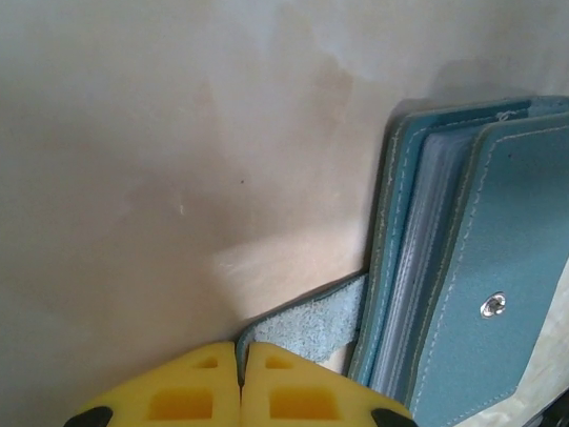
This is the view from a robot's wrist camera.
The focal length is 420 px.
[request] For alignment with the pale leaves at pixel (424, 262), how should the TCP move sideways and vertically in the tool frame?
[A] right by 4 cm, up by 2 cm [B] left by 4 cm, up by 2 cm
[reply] [A] right by 4 cm, up by 2 cm
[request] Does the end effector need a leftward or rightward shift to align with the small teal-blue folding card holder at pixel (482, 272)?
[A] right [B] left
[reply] [A] right
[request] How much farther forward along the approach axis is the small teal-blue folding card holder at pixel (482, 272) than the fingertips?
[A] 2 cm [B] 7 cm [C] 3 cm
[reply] [A] 2 cm
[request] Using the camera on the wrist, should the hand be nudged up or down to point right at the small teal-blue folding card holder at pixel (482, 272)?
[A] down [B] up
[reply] [B] up
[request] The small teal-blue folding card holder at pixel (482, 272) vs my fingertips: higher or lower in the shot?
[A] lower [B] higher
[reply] [B] higher
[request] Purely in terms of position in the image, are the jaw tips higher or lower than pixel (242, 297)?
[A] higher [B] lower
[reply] [B] lower
